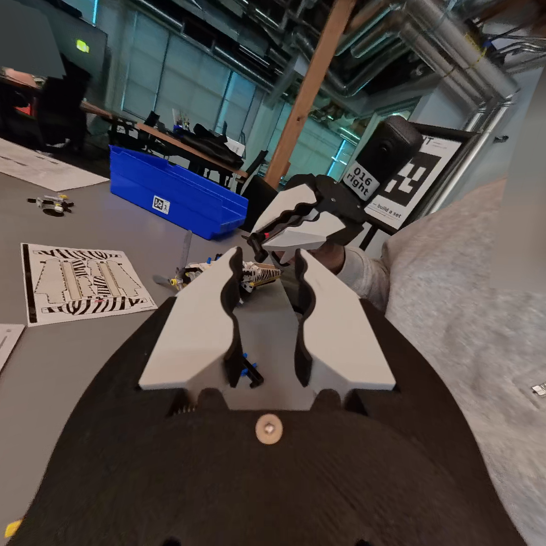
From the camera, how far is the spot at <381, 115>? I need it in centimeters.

About 357.2 centimeters

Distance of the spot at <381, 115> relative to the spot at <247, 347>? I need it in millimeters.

About 4509 millimeters

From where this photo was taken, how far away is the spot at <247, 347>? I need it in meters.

About 0.282 meters

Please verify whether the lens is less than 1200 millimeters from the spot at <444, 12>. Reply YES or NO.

NO

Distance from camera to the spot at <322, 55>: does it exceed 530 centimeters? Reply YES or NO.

NO

